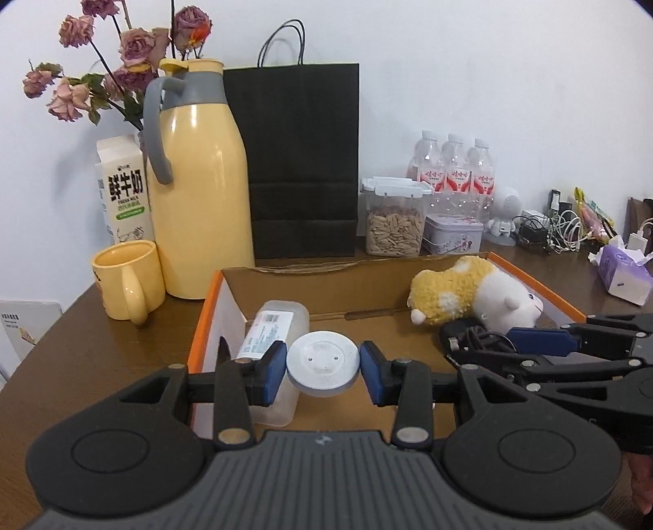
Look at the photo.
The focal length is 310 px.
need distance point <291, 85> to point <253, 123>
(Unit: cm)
Roughly 8.6 cm.
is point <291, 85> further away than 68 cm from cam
no
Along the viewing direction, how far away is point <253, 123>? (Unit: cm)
About 43.6 cm.
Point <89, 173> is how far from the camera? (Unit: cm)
Its depth is about 50.8 cm.
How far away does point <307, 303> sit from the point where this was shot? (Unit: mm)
The depth is 333 mm.
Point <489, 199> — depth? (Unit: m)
Somewhere near 0.572 m.
